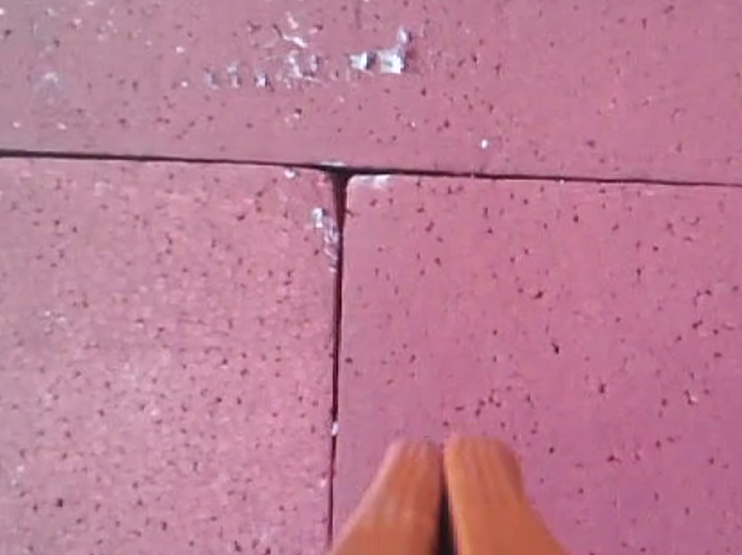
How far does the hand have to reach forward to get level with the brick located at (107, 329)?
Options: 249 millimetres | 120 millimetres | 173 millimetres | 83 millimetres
120 millimetres
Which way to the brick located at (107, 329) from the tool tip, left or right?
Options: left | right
left
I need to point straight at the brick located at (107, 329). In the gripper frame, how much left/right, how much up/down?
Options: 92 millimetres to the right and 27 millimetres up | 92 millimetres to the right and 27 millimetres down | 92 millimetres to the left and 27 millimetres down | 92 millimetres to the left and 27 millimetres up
92 millimetres to the left and 27 millimetres down
